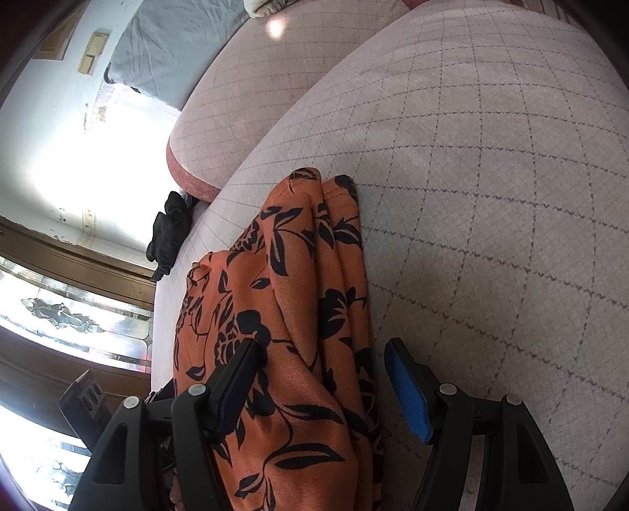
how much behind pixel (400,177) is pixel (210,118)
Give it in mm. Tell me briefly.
About 266 mm.

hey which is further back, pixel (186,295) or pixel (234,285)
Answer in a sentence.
Pixel (186,295), it's more distant.

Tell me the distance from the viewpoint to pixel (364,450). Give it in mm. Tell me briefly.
About 87 mm.

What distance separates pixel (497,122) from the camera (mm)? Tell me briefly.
97 mm.

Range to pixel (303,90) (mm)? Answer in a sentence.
The camera is 377 mm from pixel (303,90).

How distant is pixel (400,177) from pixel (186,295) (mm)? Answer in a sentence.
I'd say 273 mm.

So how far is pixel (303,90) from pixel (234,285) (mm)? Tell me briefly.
Just about 437 mm.

